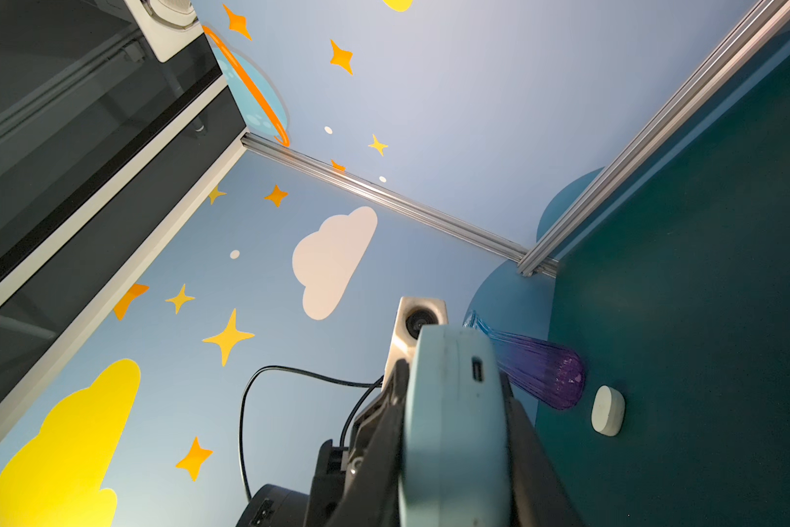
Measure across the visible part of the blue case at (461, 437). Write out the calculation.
True size ~ 2.5 cm
Opposite edges: (404, 437), (506, 437)
Size in pixels = 506 - 404 = 102 px
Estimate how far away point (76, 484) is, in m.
0.591
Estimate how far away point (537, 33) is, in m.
0.504
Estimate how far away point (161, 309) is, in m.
0.729
